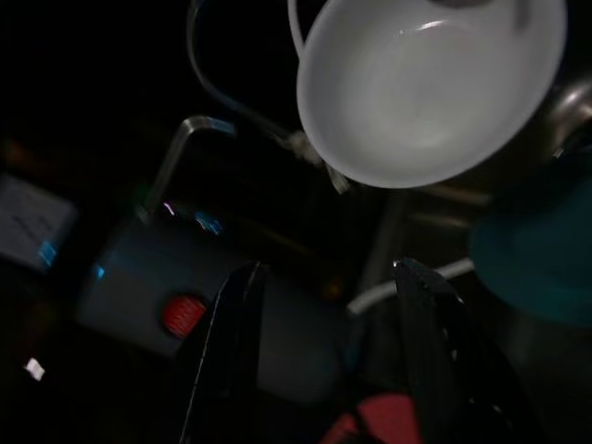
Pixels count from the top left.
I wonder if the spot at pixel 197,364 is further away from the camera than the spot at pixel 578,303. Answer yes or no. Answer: No
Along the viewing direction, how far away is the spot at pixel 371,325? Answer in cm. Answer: Roughly 43.4 centimetres.
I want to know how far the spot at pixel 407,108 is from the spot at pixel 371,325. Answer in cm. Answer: Approximately 27.1 centimetres.
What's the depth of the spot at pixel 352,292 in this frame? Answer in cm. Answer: About 49.0 centimetres.
